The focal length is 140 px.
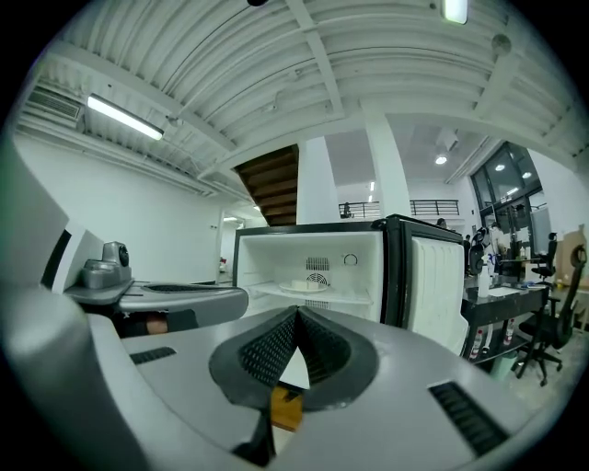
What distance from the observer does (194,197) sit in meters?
3.846

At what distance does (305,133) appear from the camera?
207.7cm

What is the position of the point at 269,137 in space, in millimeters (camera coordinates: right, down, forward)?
(-452, -1853, 2214)

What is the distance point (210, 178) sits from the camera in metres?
3.477

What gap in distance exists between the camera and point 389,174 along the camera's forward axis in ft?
4.299

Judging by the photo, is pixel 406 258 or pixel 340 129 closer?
pixel 406 258

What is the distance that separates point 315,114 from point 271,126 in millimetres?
878

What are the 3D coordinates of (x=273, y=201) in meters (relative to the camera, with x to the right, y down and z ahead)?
(-0.548, -1.018, 3.714)

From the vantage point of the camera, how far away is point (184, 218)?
3611mm

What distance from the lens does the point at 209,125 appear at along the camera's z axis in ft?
6.678

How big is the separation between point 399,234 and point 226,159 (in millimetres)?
3460

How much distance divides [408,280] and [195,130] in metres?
3.397

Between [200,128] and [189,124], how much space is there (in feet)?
0.733

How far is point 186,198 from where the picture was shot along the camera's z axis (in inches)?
142.14

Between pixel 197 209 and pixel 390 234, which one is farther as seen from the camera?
pixel 197 209

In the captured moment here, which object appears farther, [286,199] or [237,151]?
[286,199]

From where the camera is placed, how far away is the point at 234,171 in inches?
125.10
